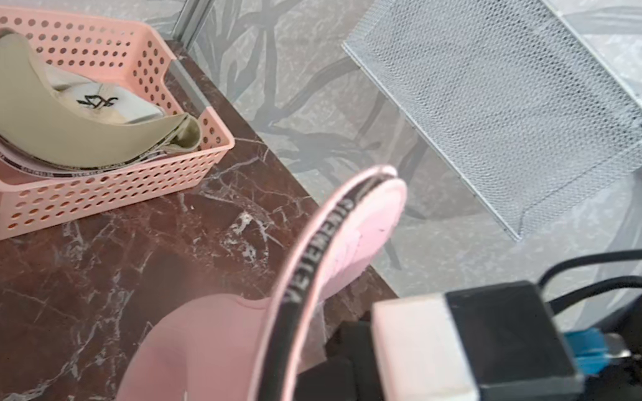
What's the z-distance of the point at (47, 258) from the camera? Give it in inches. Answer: It's roughly 13.9 in from the lens.
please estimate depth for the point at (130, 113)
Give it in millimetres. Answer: About 417 mm from the camera.
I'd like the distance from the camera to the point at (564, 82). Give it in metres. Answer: It's roughly 0.619 m from the lens.
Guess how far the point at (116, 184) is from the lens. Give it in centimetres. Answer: Looks like 39.5 cm.
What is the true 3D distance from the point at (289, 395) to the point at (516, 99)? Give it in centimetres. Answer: That's roughly 66.2 cm.
